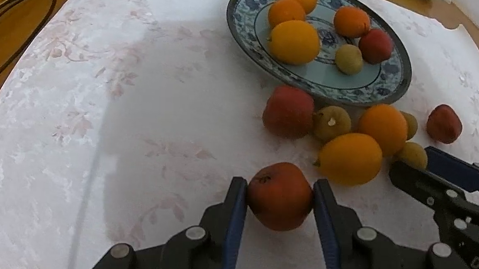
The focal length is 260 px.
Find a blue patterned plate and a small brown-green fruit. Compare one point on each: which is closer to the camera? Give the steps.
Blue patterned plate: pixel (383, 82), depth ≈ 20.5 cm
Small brown-green fruit: pixel (333, 119), depth ≈ 15.2 cm
Depths: 15.2 < 20.5
Closer: small brown-green fruit
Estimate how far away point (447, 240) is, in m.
0.09
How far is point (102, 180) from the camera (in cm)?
11.5
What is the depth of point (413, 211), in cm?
15.3
